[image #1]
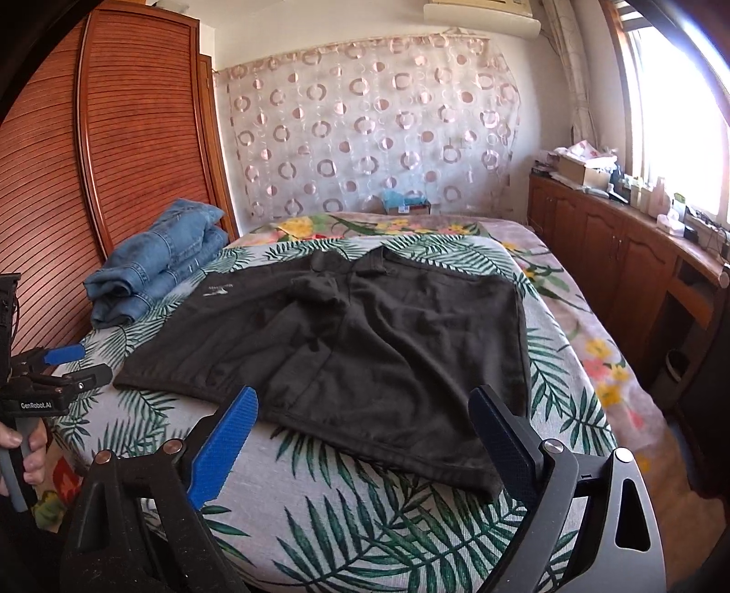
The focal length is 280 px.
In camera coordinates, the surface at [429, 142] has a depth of 1.707 meters.
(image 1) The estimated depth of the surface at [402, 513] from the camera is 0.131 meters.
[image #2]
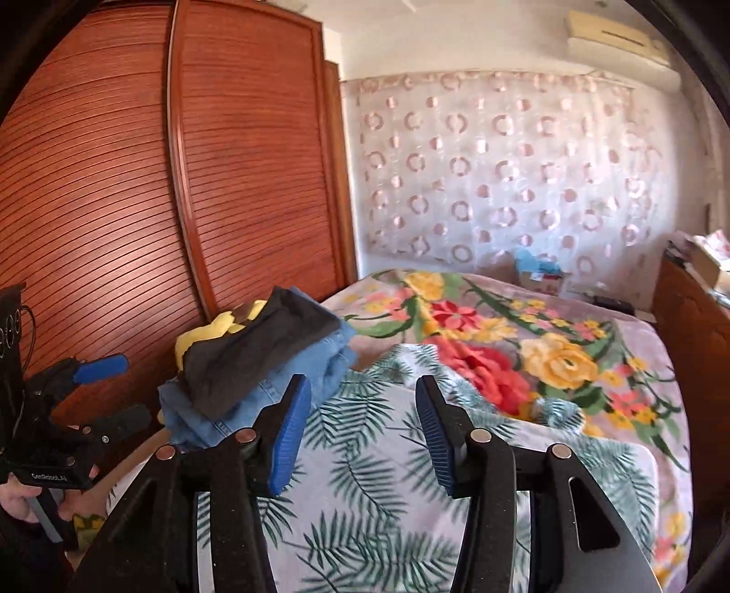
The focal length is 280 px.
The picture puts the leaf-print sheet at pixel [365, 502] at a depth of 0.245 meters.
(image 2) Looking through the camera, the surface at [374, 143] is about 1.872 meters away.
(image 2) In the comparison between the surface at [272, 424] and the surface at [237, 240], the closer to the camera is the surface at [272, 424].
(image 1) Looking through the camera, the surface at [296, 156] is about 1.877 meters away.
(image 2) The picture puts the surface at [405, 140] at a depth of 1.742 meters.
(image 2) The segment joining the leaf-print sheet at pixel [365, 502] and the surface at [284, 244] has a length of 1.011 meters.
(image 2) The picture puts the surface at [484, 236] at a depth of 1.753 meters.
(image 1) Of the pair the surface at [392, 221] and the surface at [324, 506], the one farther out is the surface at [392, 221].
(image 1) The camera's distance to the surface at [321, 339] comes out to 0.256 meters.
